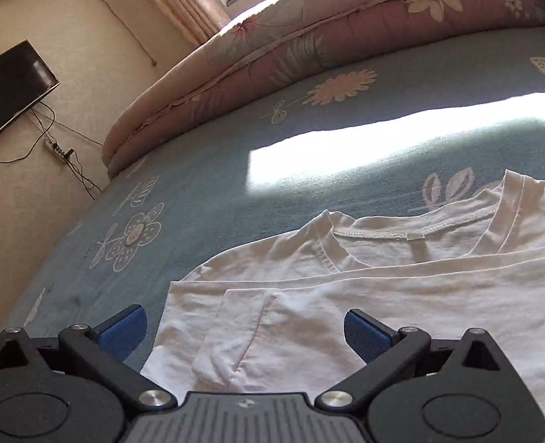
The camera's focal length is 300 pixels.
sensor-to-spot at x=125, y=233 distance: 587 mm.
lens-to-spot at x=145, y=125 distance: 1013 mm.
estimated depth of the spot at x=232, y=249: 330 mm.
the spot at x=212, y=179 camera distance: 520 mm.
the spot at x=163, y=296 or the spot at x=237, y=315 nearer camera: The spot at x=237, y=315.
